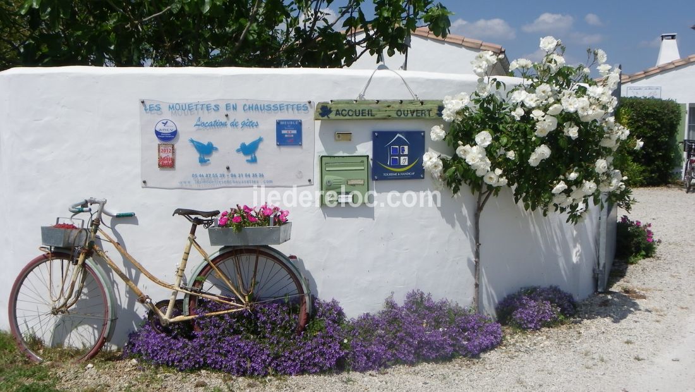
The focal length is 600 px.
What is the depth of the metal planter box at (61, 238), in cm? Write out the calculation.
Endpoints: (41, 234), (86, 237)
Real size ~ 34.0 cm
Size in the image = sqrt((86 - 41)**2 + (237 - 234)**2) = 45 px
Depth = focal length * real size / size in the image = 600 * 34.0 / 45 = 453.3 cm
